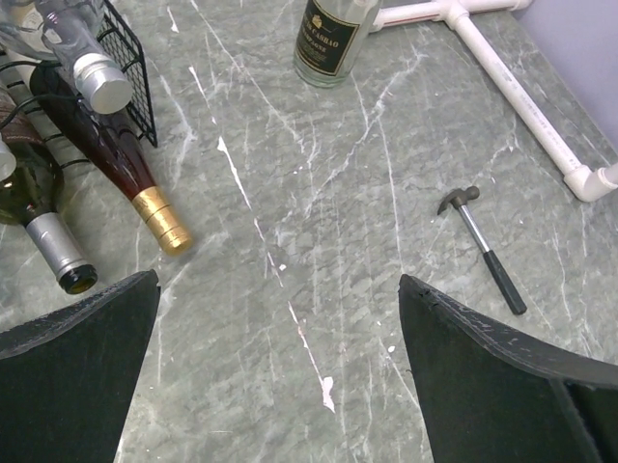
[request] I'd like the distance from the camera to pixel (590, 130). (in centimeters)
[reply] 68.3
[request] Depth of pixel (281, 231) from the viewer (centimeters)?
[reply] 46.2
[request] Do you think pixel (27, 129) or pixel (31, 415) is closer to the camera?
[reply] pixel (31, 415)
[request] Does the camera see pixel (6, 372) at a greater distance than pixel (174, 390)? Answer yes or no.
[reply] no
[request] Please report the distance between the lens and pixel (52, 235). (in centimeters)
[reply] 33.3
